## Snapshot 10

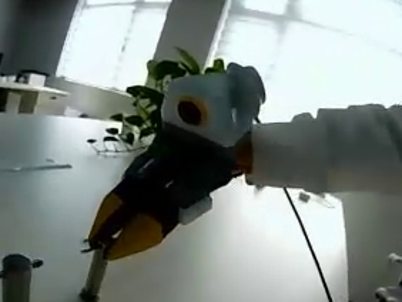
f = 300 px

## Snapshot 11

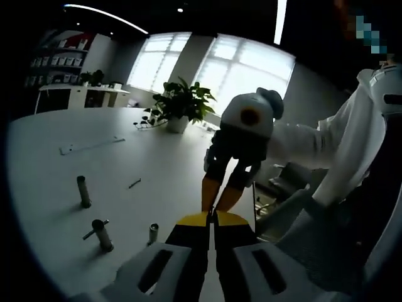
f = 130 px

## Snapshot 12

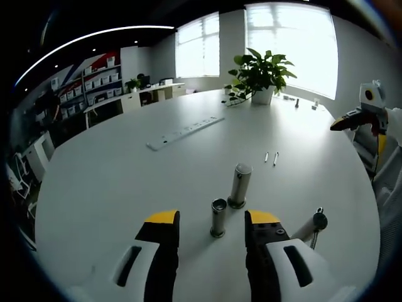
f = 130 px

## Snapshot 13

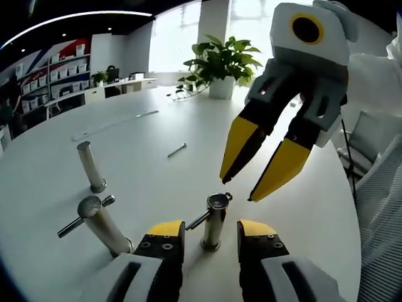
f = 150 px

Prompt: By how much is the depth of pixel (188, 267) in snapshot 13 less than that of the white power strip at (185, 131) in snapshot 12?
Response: 1.0 feet

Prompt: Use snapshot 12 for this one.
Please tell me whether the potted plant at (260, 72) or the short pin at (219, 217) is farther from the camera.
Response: the potted plant

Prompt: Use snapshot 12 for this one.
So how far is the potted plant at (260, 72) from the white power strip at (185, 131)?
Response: 1.9 feet

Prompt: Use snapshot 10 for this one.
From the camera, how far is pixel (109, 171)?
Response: 2.1 feet

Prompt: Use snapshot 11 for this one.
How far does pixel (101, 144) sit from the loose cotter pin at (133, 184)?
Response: 0.8 feet

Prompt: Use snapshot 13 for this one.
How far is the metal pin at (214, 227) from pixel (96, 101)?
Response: 3.2 feet

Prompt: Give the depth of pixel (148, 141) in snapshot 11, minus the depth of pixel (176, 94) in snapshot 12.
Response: -7.9 feet

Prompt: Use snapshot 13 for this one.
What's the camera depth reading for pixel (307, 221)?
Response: 0.4 feet

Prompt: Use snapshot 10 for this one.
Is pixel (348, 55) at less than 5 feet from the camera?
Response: no

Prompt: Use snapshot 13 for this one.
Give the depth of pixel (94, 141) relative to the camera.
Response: 0.9 feet

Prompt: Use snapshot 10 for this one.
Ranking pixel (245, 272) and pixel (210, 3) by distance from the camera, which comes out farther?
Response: pixel (210, 3)

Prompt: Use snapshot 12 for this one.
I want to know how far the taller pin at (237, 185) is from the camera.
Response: 0.5 feet

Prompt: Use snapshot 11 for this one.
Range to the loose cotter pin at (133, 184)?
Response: 1.0 feet

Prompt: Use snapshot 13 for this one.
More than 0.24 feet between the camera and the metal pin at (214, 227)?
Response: yes

